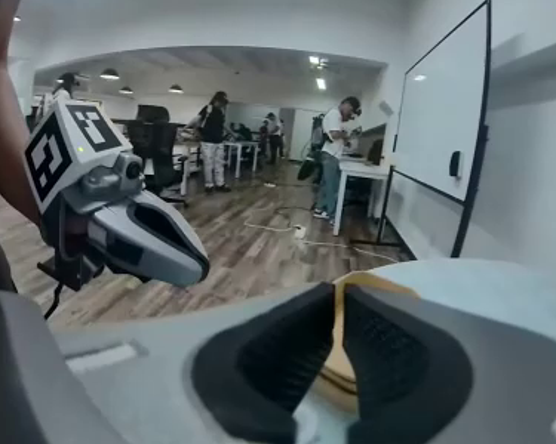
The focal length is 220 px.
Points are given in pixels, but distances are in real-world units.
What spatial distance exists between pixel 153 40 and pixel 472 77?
4.192 m

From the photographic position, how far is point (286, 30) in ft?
7.636

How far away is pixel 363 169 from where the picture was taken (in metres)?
2.277

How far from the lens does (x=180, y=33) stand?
261.7 centimetres

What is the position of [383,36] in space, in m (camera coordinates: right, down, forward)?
(1.268, -2.441, 2.057)

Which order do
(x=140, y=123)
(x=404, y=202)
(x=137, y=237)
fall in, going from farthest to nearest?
(x=404, y=202) → (x=140, y=123) → (x=137, y=237)

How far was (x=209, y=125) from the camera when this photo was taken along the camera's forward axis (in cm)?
349.9

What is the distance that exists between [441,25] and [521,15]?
3.448 feet

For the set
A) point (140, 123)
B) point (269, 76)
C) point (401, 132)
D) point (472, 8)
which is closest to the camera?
point (472, 8)

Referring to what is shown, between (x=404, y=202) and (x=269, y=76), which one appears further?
(x=269, y=76)

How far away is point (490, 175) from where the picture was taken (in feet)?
2.721

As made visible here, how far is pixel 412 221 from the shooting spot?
191.4 cm

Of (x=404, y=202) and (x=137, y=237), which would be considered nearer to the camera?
(x=137, y=237)

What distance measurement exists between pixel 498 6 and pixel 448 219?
4.506 ft

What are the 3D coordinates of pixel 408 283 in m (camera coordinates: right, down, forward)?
(0.253, 0.135, 0.401)

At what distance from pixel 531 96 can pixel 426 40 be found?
147.3 cm

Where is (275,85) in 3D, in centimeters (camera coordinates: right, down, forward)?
(-19.3, -291.9, 431.0)

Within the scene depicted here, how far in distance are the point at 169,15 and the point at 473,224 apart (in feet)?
14.964

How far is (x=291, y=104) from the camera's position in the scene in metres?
4.395

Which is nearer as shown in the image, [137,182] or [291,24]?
[137,182]

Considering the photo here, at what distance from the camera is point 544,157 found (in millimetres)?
462

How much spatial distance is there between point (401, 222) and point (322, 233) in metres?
0.907

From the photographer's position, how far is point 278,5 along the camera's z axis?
221.3 cm
